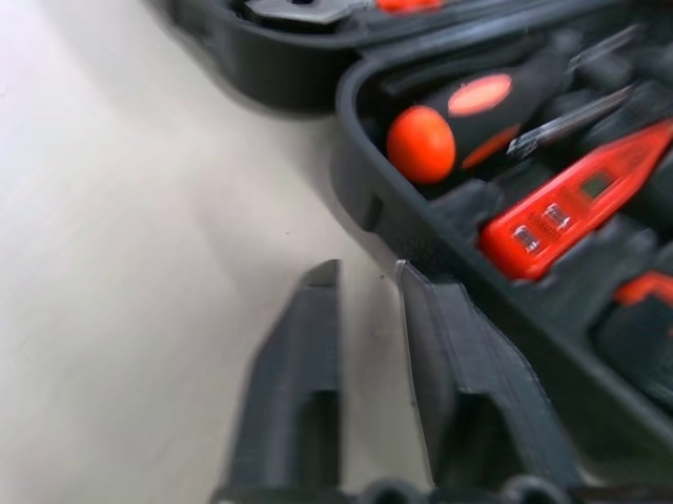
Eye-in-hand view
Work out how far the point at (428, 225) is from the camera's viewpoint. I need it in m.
0.091 meters.
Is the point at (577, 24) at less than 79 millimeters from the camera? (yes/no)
No.
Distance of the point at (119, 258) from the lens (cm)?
10.6 centimeters.
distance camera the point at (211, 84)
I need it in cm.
14.5 centimeters.
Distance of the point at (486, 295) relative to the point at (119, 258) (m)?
0.090 meters.
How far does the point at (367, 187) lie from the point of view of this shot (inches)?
4.1 inches.
